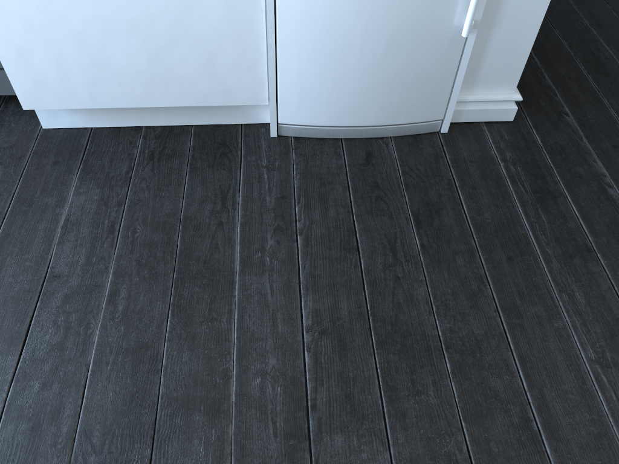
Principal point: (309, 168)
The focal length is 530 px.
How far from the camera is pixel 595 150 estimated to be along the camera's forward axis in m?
1.85

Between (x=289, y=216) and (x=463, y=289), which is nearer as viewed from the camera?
(x=463, y=289)

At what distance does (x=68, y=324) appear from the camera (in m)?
1.35

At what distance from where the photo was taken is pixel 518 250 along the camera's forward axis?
61.1 inches

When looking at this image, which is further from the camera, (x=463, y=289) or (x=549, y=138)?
(x=549, y=138)

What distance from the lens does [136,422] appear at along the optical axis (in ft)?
3.92

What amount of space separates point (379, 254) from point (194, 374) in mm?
592

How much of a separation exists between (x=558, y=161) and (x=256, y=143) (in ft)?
3.38

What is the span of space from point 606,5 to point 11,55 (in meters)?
2.53

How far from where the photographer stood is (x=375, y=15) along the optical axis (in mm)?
1499

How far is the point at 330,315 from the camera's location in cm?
139

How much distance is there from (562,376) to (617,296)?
0.32 meters

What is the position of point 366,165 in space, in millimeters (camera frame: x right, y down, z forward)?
(190, -11, 1767)

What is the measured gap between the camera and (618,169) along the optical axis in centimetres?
179

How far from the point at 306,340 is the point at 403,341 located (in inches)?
9.7

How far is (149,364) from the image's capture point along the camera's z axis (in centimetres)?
129

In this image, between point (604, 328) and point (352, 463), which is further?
point (604, 328)

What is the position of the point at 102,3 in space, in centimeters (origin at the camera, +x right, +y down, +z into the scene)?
(-56, -45, 145)

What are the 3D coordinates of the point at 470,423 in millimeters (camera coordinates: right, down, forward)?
(368, 582, 1216)

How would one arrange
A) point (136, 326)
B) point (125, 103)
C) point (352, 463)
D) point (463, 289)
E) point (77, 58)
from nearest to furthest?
point (352, 463)
point (136, 326)
point (463, 289)
point (77, 58)
point (125, 103)

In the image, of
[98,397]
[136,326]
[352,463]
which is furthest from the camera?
[136,326]

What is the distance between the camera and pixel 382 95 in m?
1.72

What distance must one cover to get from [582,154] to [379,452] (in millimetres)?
1228
